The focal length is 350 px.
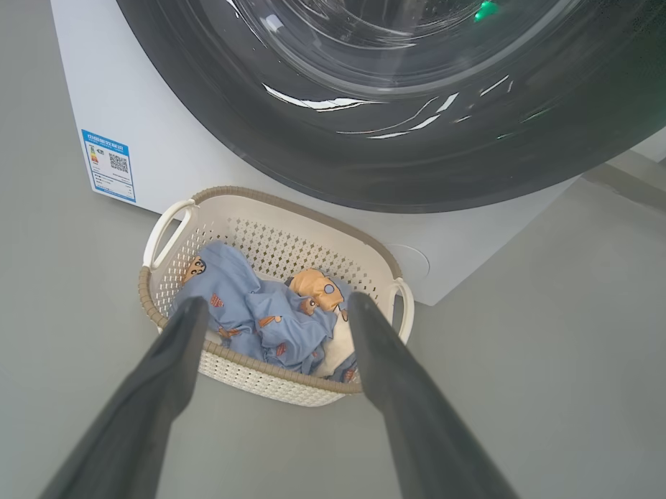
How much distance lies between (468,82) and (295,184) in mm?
185

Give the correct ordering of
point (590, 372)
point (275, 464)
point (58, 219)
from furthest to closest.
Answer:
point (590, 372) → point (58, 219) → point (275, 464)

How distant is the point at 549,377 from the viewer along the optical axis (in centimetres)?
60.9

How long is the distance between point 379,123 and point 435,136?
0.050 meters

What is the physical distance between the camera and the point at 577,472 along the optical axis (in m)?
0.518

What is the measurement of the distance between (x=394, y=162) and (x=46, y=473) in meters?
0.445

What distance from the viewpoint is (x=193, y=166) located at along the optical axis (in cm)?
43.3

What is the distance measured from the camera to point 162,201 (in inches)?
19.16

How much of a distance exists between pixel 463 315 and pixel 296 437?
35.4cm

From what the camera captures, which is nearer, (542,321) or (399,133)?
(399,133)

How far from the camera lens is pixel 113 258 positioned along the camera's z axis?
455mm

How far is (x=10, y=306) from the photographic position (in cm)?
37.0

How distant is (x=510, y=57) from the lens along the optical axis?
30.2 centimetres

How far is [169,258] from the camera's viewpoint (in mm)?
378

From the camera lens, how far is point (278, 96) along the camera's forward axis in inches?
12.82

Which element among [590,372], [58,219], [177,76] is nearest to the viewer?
[177,76]

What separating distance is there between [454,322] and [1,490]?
1.983 feet

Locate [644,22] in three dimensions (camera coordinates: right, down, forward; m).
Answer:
(0.212, -0.155, 0.250)

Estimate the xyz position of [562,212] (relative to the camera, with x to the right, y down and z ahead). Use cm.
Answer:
(59.6, -9.8, 98.6)

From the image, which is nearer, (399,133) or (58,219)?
(399,133)

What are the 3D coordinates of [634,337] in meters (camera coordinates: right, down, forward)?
(0.593, 0.174, 0.756)

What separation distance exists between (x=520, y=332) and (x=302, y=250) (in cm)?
41.5

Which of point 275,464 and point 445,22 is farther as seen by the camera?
point 275,464
